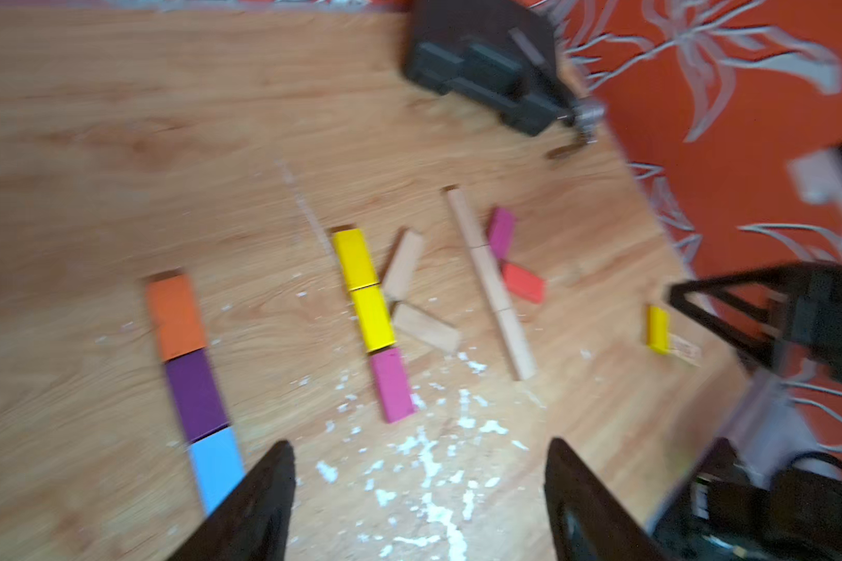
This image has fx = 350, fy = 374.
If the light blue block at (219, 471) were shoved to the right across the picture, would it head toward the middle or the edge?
the middle
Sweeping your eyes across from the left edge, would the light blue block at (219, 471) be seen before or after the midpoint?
before
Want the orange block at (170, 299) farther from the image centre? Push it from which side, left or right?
right
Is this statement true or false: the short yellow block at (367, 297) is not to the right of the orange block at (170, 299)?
false
